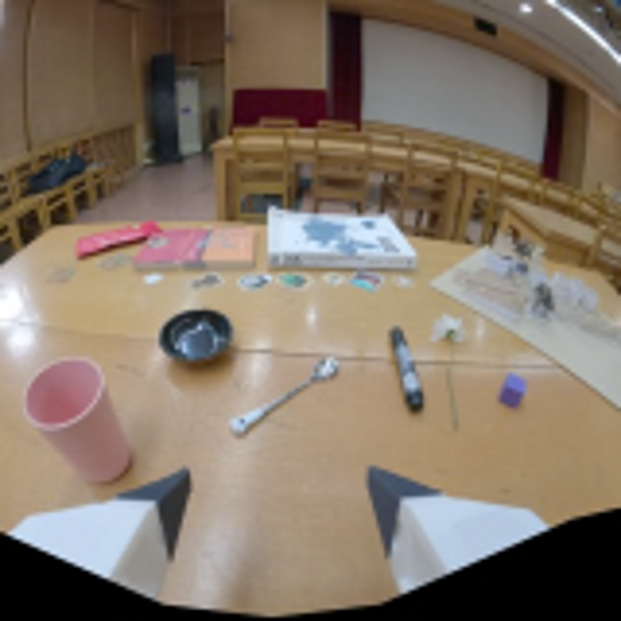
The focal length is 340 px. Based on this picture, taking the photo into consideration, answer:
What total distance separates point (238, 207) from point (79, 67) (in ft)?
10.980

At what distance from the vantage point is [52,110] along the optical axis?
247.2cm

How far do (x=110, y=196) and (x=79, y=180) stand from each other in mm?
749

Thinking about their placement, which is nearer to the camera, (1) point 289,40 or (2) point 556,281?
(2) point 556,281

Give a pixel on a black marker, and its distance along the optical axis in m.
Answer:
[405, 366], 0.394 m

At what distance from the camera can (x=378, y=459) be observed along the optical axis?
30.7cm

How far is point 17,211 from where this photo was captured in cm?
199.8

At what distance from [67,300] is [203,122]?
20.498ft

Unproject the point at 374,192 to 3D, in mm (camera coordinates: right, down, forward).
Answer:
(547, -975, 2664)

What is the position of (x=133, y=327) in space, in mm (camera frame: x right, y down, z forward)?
(-251, 25, 439)

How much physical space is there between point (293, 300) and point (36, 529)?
478 mm

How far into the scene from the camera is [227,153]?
6.770 feet

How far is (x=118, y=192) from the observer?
3695 mm

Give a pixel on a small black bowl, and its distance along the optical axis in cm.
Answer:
(196, 335), 42.1 cm

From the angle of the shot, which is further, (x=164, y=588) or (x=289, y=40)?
(x=289, y=40)

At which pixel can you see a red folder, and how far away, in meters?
[110, 242], 0.648 meters

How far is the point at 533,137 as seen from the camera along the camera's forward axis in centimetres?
545.2

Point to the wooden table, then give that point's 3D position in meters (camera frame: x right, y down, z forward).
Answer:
(324, 479), at (0.016, 0.156, 0.287)

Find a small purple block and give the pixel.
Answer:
(510, 390)

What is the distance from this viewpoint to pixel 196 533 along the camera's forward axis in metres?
0.227

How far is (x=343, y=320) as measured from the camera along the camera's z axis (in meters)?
0.493

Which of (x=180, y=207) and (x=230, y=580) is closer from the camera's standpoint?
(x=230, y=580)

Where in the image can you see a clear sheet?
[545,308]
